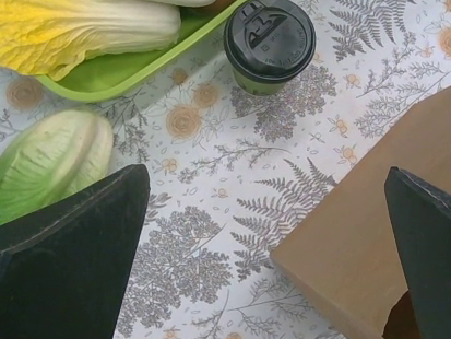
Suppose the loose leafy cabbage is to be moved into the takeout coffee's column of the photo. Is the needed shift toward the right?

yes

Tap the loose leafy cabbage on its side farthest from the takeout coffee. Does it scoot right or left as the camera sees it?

right

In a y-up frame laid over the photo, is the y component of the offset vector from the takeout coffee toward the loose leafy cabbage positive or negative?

negative

